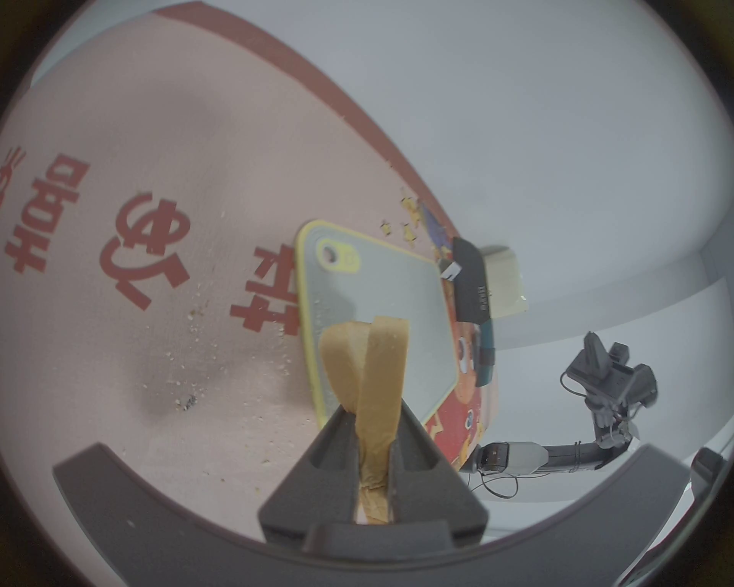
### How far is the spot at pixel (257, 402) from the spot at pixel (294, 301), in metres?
0.059

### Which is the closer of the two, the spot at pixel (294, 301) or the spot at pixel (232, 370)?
spot at pixel (232, 370)

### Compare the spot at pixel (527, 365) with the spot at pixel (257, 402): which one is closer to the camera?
spot at pixel (257, 402)

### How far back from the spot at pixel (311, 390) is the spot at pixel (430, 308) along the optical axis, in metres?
0.152

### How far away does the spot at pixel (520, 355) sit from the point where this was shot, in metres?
1.079

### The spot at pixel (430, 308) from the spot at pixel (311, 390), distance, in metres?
0.195

